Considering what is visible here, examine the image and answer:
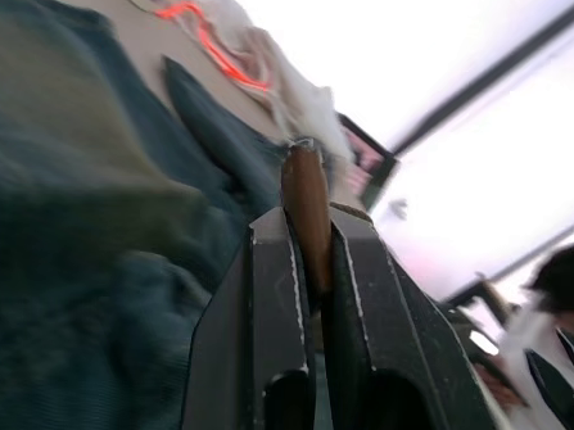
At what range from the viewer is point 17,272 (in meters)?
0.160

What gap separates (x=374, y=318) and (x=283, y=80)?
671mm

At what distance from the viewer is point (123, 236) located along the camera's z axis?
203mm

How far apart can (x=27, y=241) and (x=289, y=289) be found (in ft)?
0.425

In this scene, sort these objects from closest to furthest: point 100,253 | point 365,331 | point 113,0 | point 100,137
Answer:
1. point 365,331
2. point 100,253
3. point 100,137
4. point 113,0

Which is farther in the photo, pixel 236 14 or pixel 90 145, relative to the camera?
pixel 236 14

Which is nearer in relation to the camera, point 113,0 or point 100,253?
point 100,253

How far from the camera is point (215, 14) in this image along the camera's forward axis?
2.159ft

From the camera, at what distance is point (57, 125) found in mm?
229

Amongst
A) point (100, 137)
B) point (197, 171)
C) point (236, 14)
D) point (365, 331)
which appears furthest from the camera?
point (236, 14)

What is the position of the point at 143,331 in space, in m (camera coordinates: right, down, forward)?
(-0.048, 0.039, 0.168)

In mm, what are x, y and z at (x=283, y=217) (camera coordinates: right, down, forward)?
(-1, 0, 85)

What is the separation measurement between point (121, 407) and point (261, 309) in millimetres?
115

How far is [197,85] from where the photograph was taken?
0.438m

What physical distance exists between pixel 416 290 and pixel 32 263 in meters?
0.139

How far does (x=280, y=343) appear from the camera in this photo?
0.062 m

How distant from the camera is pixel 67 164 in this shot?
206mm

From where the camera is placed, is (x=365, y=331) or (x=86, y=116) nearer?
(x=365, y=331)

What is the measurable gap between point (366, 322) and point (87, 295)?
0.137m

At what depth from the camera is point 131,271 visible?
189 mm

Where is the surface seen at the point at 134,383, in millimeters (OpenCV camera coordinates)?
(-50, 54, 163)

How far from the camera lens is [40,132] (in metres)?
0.212
